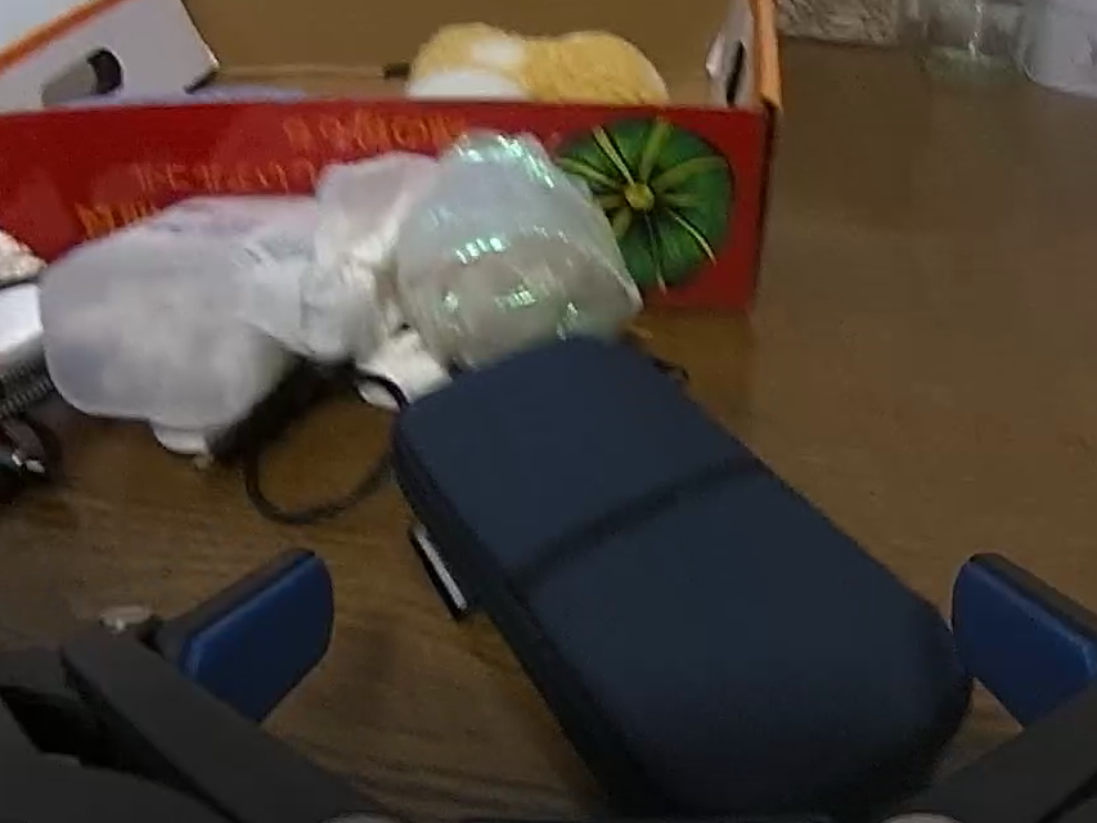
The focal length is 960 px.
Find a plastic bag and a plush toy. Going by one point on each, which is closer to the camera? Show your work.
Plastic bag: at (504, 260), depth ~ 23.7 cm
Plush toy: at (468, 63), depth ~ 34.3 cm
Depths: 23.7 < 34.3
Answer: plastic bag
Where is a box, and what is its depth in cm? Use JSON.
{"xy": [54, 167], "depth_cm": 28.6}
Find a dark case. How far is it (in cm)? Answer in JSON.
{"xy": [711, 643], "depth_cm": 16.9}
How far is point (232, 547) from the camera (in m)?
0.215
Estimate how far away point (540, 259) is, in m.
0.239
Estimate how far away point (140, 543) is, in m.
0.213
